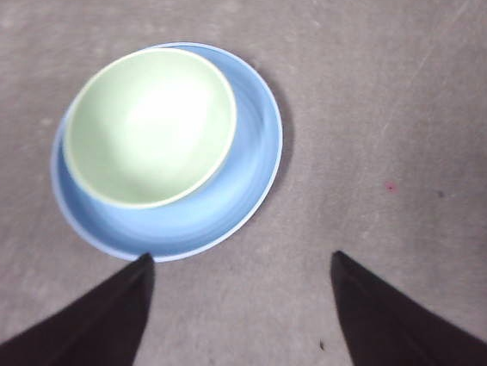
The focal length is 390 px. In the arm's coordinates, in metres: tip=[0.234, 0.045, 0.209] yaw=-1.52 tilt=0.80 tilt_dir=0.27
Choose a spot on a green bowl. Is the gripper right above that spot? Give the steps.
Green bowl: at (151, 125)
Spot straight below the gripper: (292, 308)
Offset right in the image ≈ -0.126 m
Offset up in the image ≈ 0.163 m
Image right, in the arm's axes = (cos(yaw), sin(yaw)) = (cos(-1.52), sin(-1.52)) = (0.051, -0.999)
Image up, in the arm's axes = (-sin(yaw), cos(yaw)) = (0.999, 0.051)
Move = offset right * image right + offset up * image up = -0.126 * (0.051, -0.999) + 0.163 * (0.999, 0.051) = (0.156, 0.134) m
Goal = tip + move = (0.234, 0.045) + (0.156, 0.134) = (0.390, 0.179) m
Distance to move = sqrt(0.156^2 + 0.134^2) = 0.206 m
Lined up (within 0.02 m)? 0.206 >= 0.02, so no
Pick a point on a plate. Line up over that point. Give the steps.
Plate: at (179, 229)
Spot straight below the gripper: (292, 308)
Offset right in the image ≈ -0.091 m
Offset up in the image ≈ 0.061 m
Image right, in the arm's axes = (cos(yaw), sin(yaw)) = (cos(-1.52), sin(-1.52)) = (0.051, -0.999)
Image up, in the arm's axes = (-sin(yaw), cos(yaw)) = (0.999, 0.051)
Move = offset right * image right + offset up * image up = -0.091 * (0.051, -0.999) + 0.061 * (0.999, 0.051) = (0.056, 0.094) m
Goal = tip + move = (0.234, 0.045) + (0.056, 0.094) = (0.290, 0.139) m
Distance to move = sqrt(0.056^2 + 0.094^2) = 0.109 m
Lined up before moving (within 0.02 m)? 0.109 >= 0.02, so no
